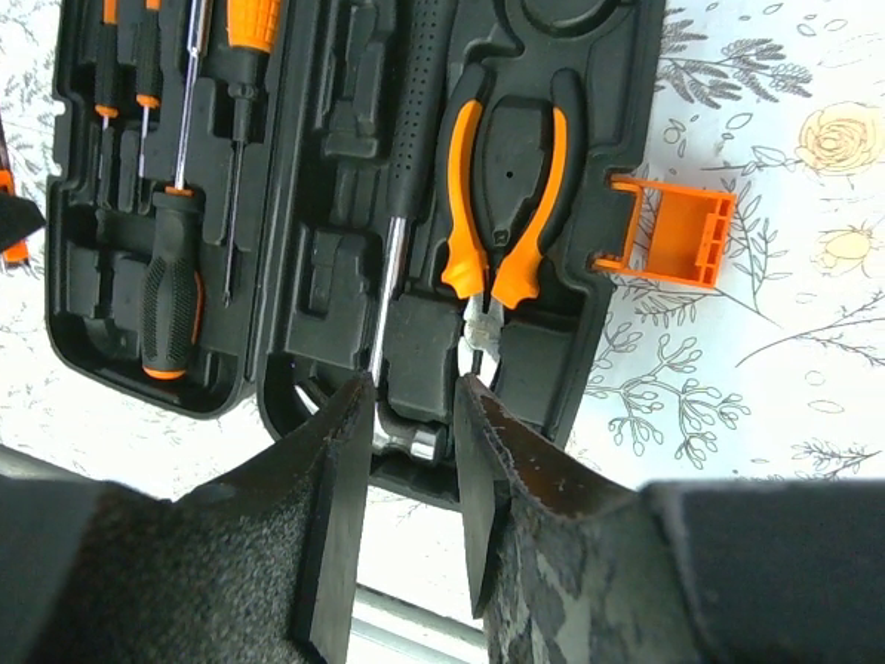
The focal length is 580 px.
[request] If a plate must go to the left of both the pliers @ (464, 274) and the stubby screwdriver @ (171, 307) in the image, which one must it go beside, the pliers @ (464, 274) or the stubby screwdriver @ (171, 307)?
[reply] the stubby screwdriver
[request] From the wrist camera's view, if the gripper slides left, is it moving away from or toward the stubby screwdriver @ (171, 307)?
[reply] toward
